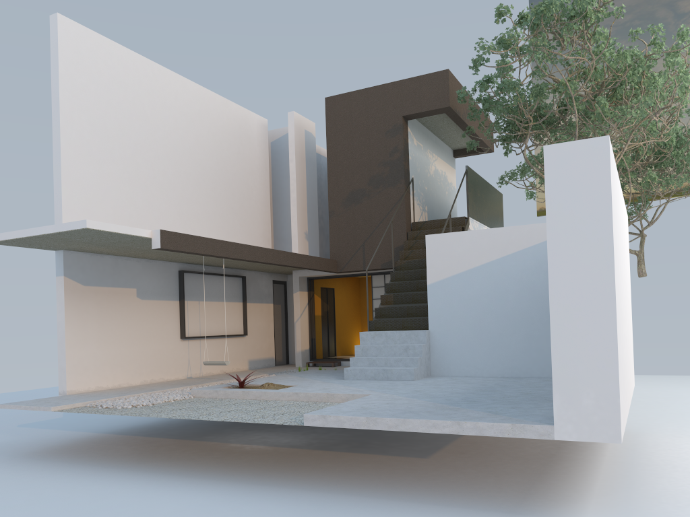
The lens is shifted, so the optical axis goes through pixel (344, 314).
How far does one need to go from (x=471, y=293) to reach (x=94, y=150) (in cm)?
640

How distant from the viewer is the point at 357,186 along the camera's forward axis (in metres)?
12.4

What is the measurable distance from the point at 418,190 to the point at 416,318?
3.83 metres

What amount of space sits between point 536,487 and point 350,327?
10129 millimetres

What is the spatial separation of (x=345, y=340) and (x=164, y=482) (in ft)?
30.4

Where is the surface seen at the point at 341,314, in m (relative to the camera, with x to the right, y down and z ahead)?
(-0.08, -0.02, 15.21)

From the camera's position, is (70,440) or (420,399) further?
(70,440)

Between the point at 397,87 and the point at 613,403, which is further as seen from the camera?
the point at 397,87

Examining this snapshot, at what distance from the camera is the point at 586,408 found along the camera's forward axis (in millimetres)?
4630

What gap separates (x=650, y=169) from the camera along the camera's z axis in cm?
1449

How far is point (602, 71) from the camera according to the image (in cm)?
971

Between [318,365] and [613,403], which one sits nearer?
[613,403]

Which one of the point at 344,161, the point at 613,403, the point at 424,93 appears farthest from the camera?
the point at 344,161

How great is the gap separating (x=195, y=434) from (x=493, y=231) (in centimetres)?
551

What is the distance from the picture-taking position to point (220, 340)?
39.8 ft

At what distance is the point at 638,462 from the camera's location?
257 inches

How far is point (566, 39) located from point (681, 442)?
227 inches

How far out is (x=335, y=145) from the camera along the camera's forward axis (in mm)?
12620

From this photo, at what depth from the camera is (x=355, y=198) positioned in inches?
489

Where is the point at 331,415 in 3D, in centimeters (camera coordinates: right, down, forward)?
(-13, 96, 568)

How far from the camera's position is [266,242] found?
45.1ft

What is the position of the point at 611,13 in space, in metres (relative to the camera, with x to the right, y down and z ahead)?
(3.55, -4.01, 7.93)

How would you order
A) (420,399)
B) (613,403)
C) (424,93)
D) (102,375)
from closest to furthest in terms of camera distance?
1. (613,403)
2. (420,399)
3. (102,375)
4. (424,93)
